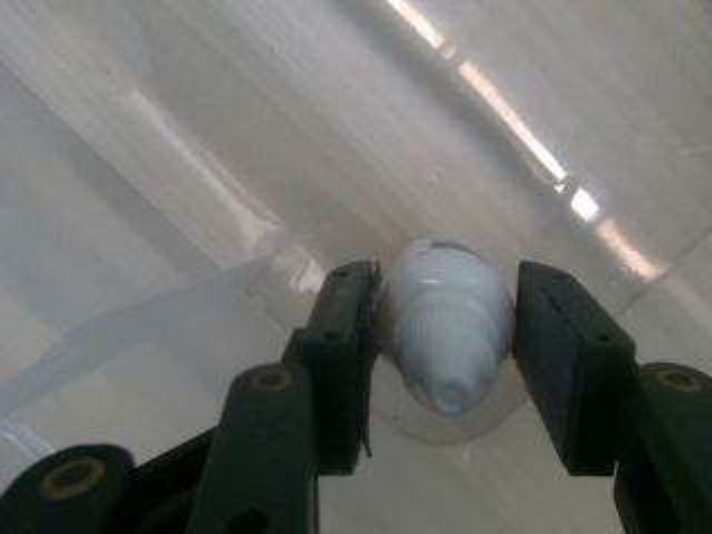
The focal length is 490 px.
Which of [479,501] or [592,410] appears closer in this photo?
[592,410]

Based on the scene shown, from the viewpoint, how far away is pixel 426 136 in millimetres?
148

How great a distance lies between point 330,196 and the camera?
0.155 metres

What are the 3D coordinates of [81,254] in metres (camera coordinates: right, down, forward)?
(-0.091, -0.004, 0.170)

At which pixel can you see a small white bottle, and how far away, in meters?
[448, 323], 0.078 meters

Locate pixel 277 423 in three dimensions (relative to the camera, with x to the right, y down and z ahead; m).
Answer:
(-0.010, 0.020, 0.061)

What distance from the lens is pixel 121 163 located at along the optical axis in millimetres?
163

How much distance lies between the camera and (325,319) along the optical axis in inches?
3.20

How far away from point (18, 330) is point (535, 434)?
0.181 metres

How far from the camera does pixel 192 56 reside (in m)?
0.154

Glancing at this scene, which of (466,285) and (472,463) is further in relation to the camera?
(472,463)

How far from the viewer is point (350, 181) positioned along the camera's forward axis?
0.153 meters

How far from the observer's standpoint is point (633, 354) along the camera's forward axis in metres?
0.069

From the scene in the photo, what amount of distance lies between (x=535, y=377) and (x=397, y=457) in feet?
0.309

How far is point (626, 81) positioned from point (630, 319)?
74mm

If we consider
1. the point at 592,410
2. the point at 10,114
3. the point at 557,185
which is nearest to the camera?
the point at 592,410

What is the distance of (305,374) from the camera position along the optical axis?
0.237ft

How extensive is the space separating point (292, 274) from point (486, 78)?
0.086 metres
